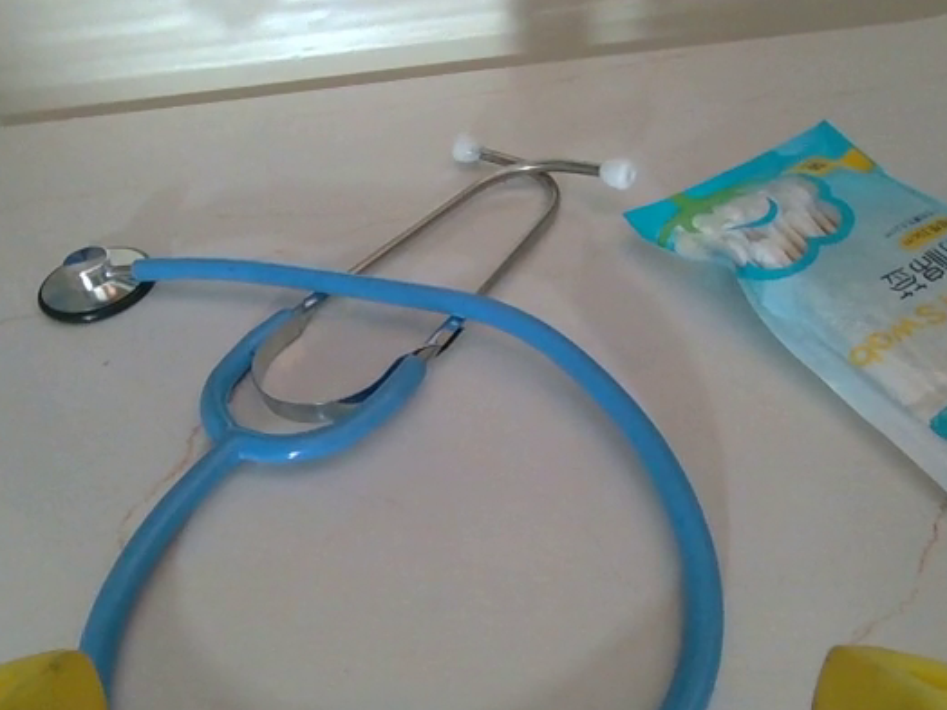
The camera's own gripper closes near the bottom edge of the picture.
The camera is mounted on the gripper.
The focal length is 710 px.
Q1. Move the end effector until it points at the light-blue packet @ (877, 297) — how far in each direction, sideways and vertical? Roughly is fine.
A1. Translate 133 millimetres right and 12 millimetres up.

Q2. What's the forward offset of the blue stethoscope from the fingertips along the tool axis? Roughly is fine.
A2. 153 millimetres from the fingertips.

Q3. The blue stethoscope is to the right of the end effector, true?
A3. No

